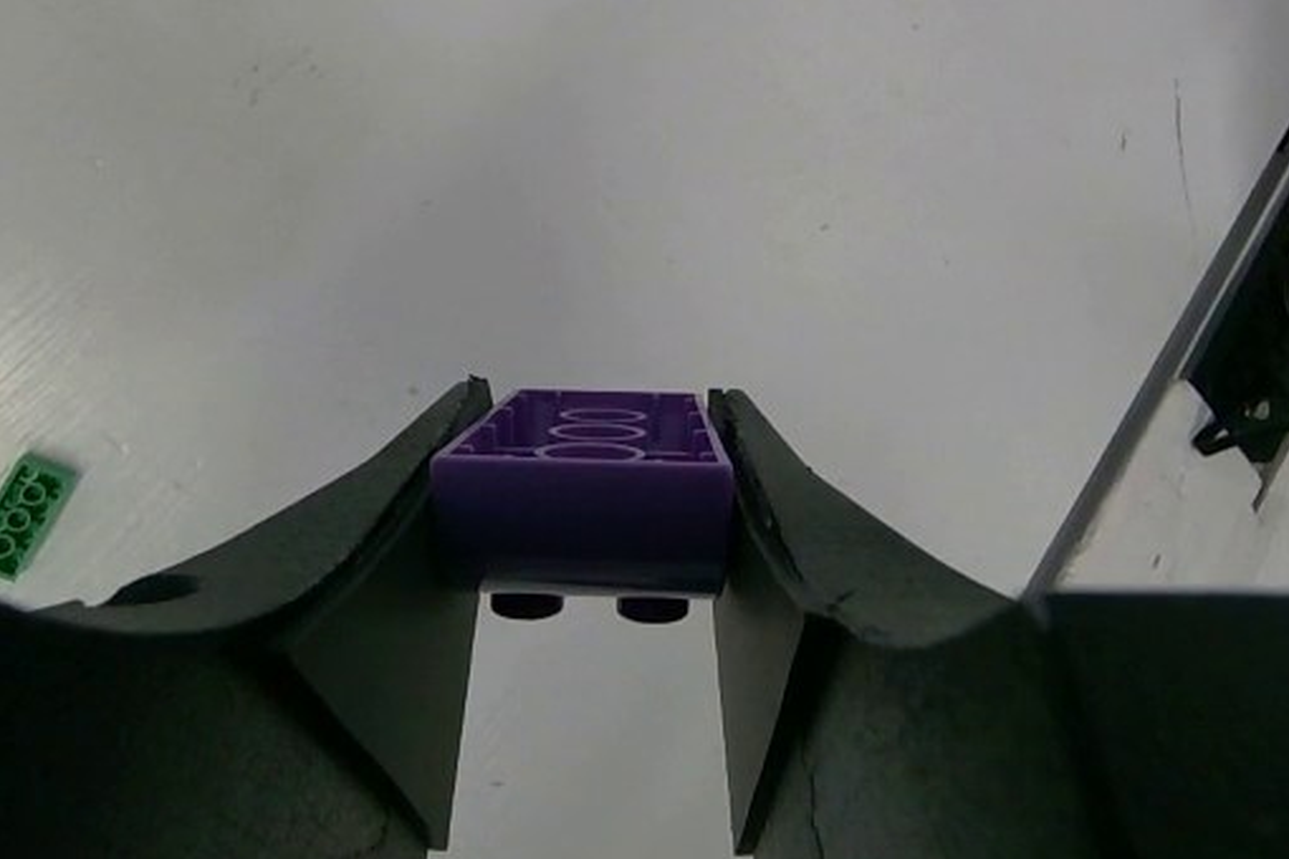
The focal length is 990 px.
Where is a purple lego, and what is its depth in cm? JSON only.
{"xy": [577, 488], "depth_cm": 10.3}
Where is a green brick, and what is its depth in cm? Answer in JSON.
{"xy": [31, 496], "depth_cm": 28.6}
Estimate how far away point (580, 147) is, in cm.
37.0
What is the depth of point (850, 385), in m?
0.42
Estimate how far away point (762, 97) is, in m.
0.41
